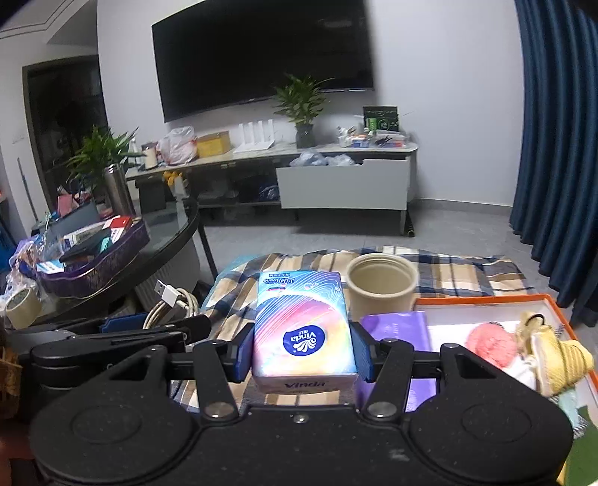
* **range to the point at (227, 106):** 1.5 m
* **range to the point at (449, 67):** 1.1 m
* **range to the point at (200, 39):** 1.3 m
* **range to the point at (190, 234):** 0.7 m
